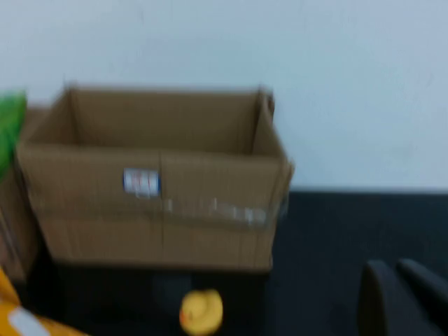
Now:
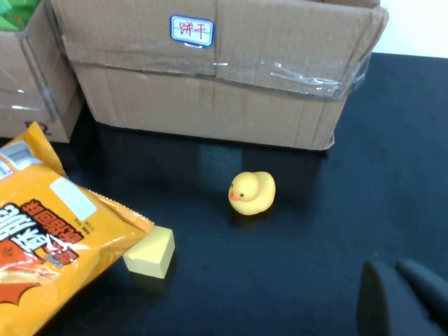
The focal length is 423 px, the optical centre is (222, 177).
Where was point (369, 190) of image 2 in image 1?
[306, 308]
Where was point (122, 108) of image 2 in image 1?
[79, 247]
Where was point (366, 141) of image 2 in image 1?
[299, 261]
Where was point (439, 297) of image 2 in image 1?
on the gripper
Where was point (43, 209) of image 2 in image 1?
out of view
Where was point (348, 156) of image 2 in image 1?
[285, 276]
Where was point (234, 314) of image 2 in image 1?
out of view
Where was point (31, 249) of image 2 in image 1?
out of view
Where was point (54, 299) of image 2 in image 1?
out of view
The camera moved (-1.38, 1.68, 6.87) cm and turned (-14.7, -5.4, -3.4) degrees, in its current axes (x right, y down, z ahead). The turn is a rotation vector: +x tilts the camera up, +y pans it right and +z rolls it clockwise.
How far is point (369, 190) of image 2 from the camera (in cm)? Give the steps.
Same point in image 1: (306, 308)
Lens distortion: small
Corrected for the turn = (306, 308) rotated by (14.7, 5.4, 3.4) degrees = (339, 203)
Disparity in x = 339 - 369 = -30 px
Pixels from centre = 339 - 222 = 117 px
Depth = (focal length * move right - pixels from centre * move ahead) / disparity = (423 * (-1.38) - 117 * 6.87) / (-30) = (-583.74 - 803.79) / (-30) = -1387.53 / (-30) = 46.3 cm
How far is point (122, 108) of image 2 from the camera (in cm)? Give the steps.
Same point in image 1: (79, 247)
Lens distortion: small
Corrected for the turn = (79, 247) rotated by (14.7, 5.4, 3.4) degrees = (123, 130)
Disparity in y = 130 - 108 = 22 px
Pixels from centre = 130 - 177 = -47 px
Depth = (focal length * move down - pixels from centre * move ahead) / disparity = (423 * 1.68 - (-47) * 6.87) / 22 = (710.64 - (-322.89)) / 22 = 1033.53 / 22 = 47.0 cm
